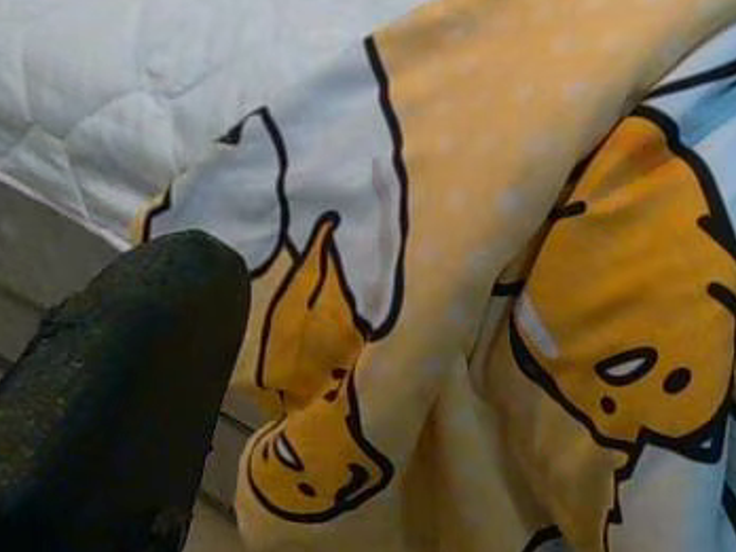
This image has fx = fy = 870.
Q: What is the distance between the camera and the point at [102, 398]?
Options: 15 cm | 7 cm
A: 7 cm
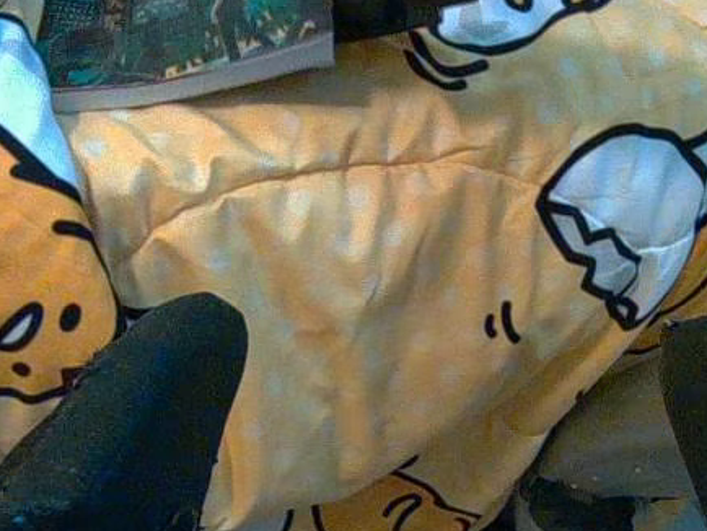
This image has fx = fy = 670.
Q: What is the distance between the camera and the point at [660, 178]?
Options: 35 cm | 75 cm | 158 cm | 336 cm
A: 35 cm
